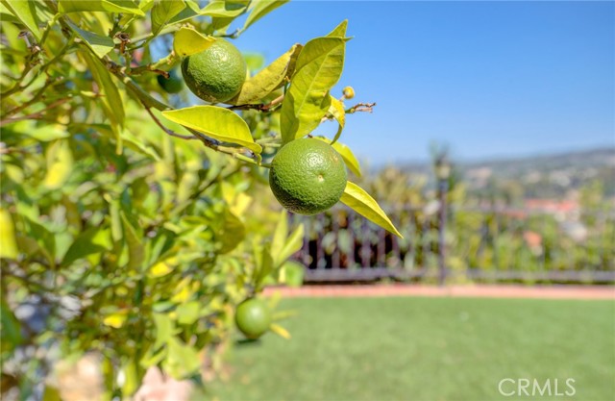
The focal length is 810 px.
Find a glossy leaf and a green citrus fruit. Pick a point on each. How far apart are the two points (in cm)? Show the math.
Glossy leaf: pixel (311, 86), depth ≈ 61.9 cm
Green citrus fruit: pixel (307, 176), depth ≈ 61.5 cm
Difference in the image plane ≈ 6.9 cm
Depth difference = 61.9 - 61.5 = 0.4 cm
Straight-line distance = sqrt(difference in the image plane^2 + depth difference^2) = sqrt(6.9^2 + 0.4^2) = 6.9 cm
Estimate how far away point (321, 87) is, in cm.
61.9
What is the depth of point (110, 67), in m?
0.690
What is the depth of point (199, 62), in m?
0.651
